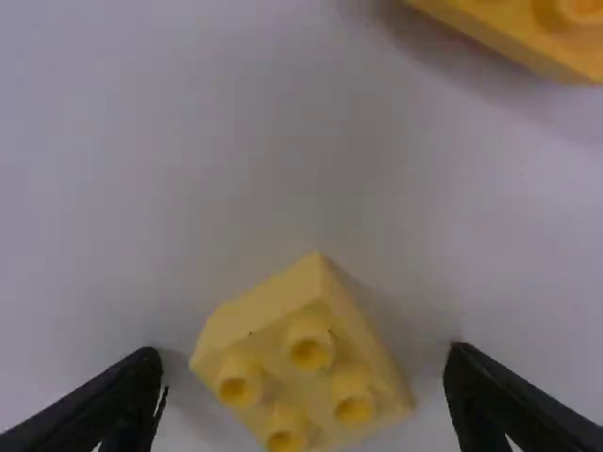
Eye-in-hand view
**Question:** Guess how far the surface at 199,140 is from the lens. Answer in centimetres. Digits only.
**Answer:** 7.6

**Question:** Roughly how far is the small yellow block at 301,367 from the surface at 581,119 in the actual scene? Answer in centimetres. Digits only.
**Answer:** 7.4

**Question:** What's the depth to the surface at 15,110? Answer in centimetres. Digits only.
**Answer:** 7.4

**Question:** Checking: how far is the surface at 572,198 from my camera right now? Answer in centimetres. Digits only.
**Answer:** 8.0

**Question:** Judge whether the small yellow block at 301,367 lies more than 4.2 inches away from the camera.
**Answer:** no

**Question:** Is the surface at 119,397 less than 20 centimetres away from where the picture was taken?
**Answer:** yes

